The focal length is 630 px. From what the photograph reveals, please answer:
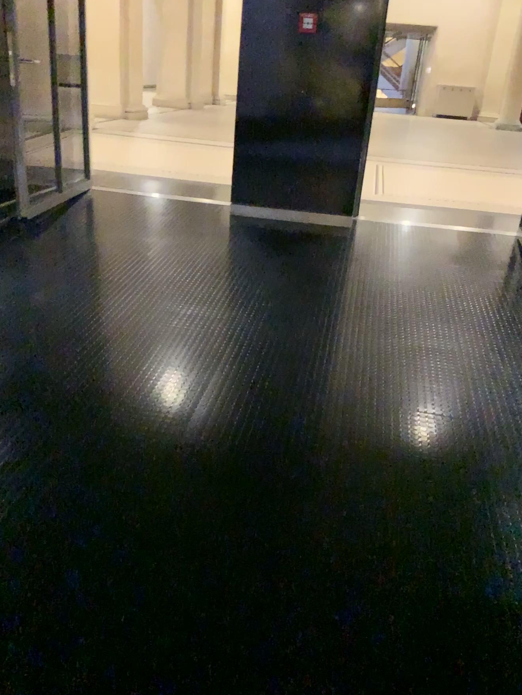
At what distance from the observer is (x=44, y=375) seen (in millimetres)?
2748

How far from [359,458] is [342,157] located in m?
3.07

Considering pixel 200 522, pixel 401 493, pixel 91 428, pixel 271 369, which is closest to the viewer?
pixel 200 522

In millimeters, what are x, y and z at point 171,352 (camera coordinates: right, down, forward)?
(-435, 21, 3038)

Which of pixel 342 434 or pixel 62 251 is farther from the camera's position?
pixel 62 251

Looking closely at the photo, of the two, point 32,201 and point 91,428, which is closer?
point 91,428

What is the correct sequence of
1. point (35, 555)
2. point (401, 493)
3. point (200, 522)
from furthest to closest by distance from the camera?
point (401, 493), point (200, 522), point (35, 555)

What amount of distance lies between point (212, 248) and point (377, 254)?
1.19m

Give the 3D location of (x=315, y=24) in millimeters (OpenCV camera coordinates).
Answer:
(403, -2380, 4597)

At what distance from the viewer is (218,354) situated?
3049 millimetres

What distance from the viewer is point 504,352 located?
3256 mm

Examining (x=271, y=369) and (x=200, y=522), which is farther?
(x=271, y=369)

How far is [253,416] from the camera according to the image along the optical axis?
2.62 m

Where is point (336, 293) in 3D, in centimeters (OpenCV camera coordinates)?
(46, -33, 383)

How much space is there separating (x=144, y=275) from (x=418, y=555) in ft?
8.31

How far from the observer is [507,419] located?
106 inches

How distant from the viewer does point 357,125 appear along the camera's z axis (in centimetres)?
478

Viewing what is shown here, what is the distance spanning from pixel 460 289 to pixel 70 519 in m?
2.91

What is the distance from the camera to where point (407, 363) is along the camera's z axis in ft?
10.2

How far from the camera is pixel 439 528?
2081 millimetres

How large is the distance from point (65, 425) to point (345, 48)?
3.58 metres

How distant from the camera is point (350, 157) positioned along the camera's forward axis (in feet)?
15.9

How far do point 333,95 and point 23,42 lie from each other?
2200mm
